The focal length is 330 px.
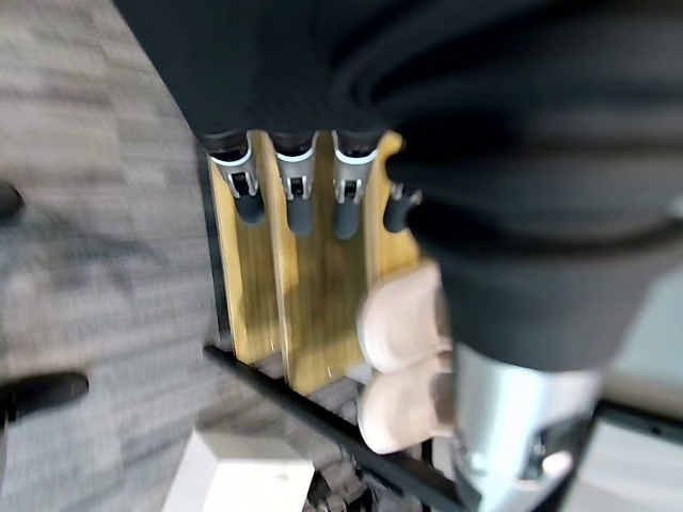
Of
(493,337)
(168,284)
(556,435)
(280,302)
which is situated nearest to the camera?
(493,337)

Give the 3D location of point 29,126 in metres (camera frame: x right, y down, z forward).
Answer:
(-0.492, -0.231, 0.501)

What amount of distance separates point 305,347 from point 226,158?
0.470 meters

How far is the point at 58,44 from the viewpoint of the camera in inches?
20.06

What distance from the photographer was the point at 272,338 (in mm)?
729

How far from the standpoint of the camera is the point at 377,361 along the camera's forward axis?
1.178 ft

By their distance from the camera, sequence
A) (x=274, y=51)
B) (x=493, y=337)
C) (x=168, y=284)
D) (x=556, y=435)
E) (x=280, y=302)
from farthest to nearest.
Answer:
(x=168, y=284) → (x=280, y=302) → (x=556, y=435) → (x=493, y=337) → (x=274, y=51)

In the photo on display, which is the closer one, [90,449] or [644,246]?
[644,246]

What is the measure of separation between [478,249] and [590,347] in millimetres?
50

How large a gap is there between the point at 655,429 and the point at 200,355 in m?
0.774

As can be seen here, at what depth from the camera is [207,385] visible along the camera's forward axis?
0.754 meters

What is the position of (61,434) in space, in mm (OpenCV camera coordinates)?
(-505, 276, 577)

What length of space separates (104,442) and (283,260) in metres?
0.503

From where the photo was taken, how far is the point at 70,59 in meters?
0.524

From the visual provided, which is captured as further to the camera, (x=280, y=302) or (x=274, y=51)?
(x=280, y=302)

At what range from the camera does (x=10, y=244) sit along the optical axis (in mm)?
505

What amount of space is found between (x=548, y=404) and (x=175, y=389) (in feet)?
2.444

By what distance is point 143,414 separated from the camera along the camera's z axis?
0.668 metres

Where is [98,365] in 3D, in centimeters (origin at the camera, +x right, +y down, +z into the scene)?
(-45.8, 16.2, 60.7)

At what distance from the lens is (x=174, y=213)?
2.178ft

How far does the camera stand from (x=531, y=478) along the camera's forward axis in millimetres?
190

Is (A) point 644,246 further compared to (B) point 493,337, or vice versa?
(B) point 493,337

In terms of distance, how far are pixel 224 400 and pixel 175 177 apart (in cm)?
50.6
